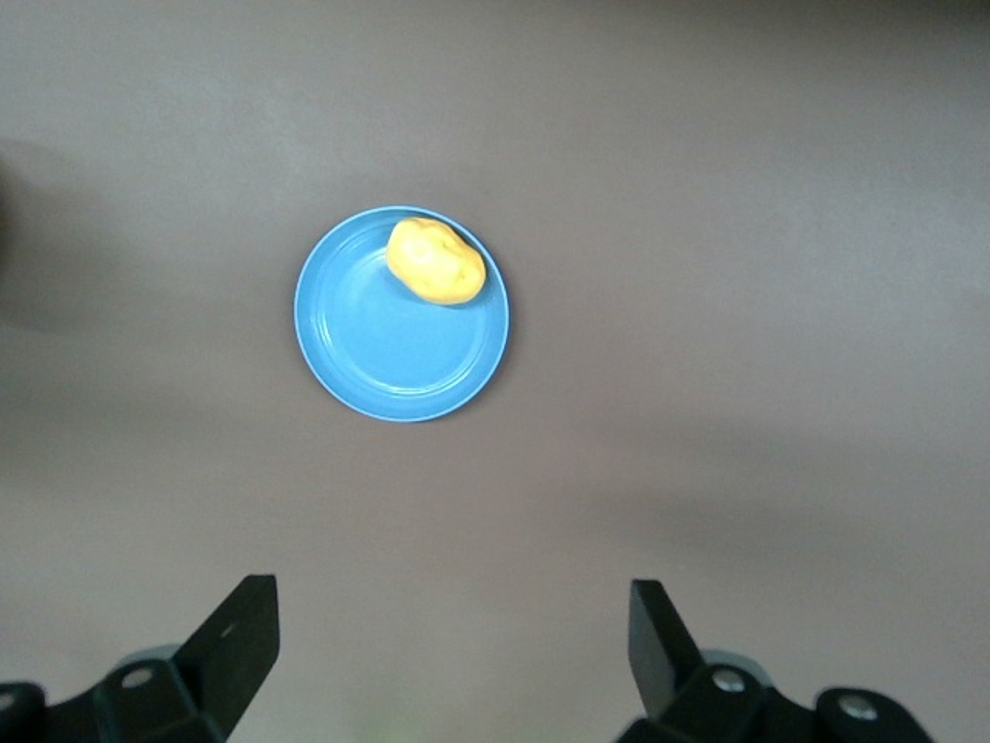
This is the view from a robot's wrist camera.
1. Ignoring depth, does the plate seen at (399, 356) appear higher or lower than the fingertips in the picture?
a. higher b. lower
a
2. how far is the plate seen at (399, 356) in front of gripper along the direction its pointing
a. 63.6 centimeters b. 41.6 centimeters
b
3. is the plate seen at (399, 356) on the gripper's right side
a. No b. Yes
a
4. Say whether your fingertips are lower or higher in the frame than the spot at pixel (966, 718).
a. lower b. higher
b
